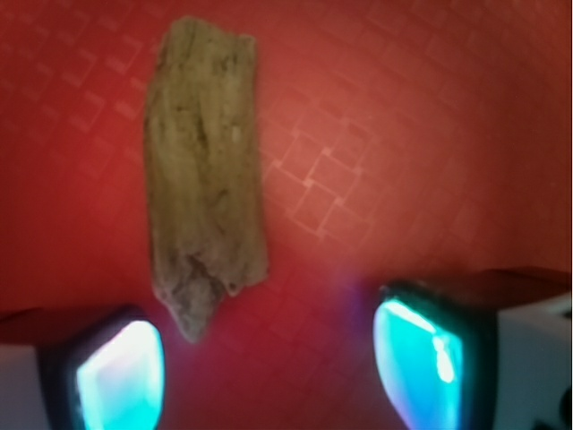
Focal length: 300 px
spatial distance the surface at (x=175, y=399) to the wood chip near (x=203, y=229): 4.3 cm
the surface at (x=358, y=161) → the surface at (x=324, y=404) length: 5.8 cm
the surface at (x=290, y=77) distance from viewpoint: 6.7 cm
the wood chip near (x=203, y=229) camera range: 5.5 cm
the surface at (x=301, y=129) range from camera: 6.7 cm
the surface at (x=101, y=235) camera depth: 6.6 cm
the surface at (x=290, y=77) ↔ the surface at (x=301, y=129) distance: 1.2 cm
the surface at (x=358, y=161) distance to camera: 6.8 cm
